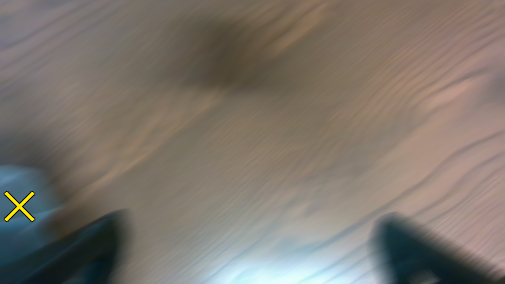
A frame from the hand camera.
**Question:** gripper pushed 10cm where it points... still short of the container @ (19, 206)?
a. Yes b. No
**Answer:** a

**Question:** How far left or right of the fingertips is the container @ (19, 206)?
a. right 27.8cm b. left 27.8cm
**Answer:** b

